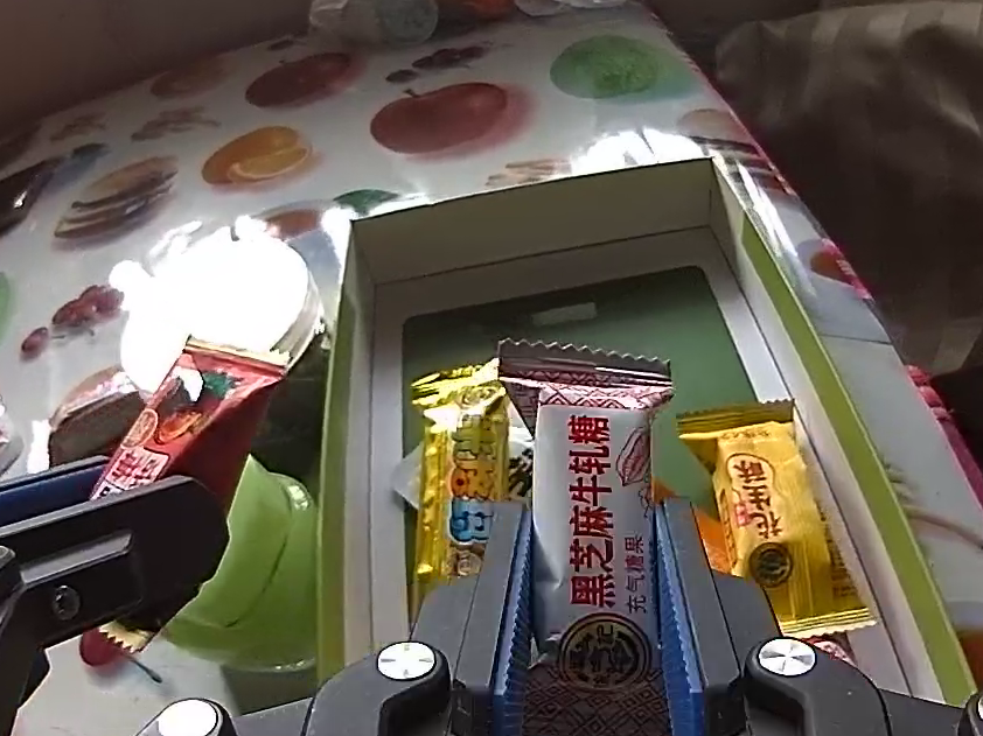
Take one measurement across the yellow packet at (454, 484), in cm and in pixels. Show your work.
Physical size: about 2.4 cm
Edges: (420, 484), (507, 485)
Size in pixels = sqrt((507 - 420)^2 + (485 - 484)^2) = 87 px
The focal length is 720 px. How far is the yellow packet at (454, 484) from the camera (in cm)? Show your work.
Depth = focal length * physical size / size in pixels = 720 * 2.4 / 87 = 19.9 cm
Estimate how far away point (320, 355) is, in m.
0.22
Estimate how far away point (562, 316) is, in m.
0.27
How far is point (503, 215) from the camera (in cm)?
28.0
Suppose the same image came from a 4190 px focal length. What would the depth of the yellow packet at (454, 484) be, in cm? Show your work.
Depth = focal length * physical size / size in pixels = 4190 * 2.4 / 87 = 115.6 cm
